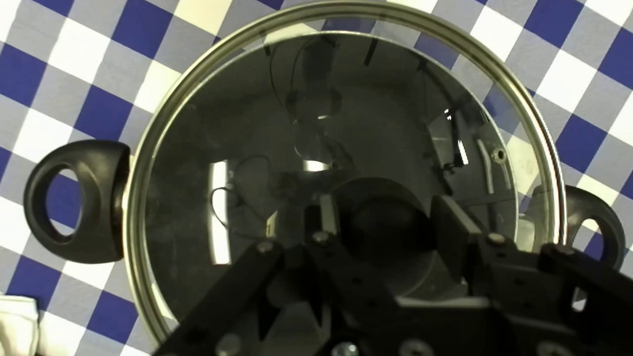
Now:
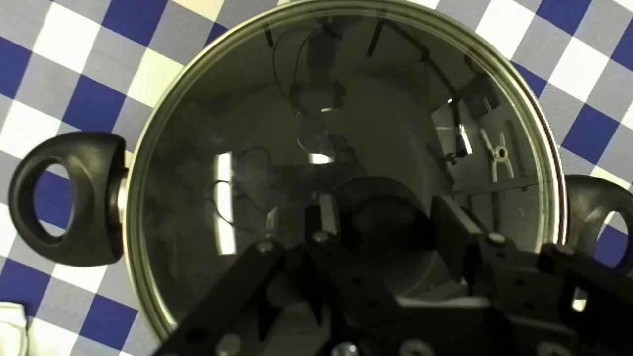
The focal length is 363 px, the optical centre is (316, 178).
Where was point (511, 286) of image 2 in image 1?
on the gripper
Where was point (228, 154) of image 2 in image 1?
[223, 162]
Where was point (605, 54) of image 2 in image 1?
[592, 66]
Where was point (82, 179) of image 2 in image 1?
[90, 183]
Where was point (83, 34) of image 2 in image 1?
[94, 47]
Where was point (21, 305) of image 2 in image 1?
[33, 300]
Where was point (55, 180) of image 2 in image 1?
[66, 183]
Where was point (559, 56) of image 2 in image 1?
[547, 68]
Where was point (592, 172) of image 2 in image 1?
[579, 181]
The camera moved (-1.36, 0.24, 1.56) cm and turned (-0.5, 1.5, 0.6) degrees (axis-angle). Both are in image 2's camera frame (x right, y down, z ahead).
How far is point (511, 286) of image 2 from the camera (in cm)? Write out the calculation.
In image 1: it moves with the camera, so can't triangulate
Estimated depth ≈ 9.5 cm
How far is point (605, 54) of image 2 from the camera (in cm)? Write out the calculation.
In image 1: (592, 66)
Lens distortion: small
With the camera's turn undone = (592, 66) rotated by (0.5, -1.5, -0.6) degrees = (577, 62)
Shift in x = 577 − 605 = -28 px
Pixels from centre = 577 − 316 = 261 px
Depth = (focal length × move right − pixels from centre × move ahead) ÷ shift = (363 × (-1.36) − 261 × 1.56) ÷ (-28) = (-493.68 − 407.16) ÷ (-28) = -900.84 ÷ (-28) = 32.2 cm
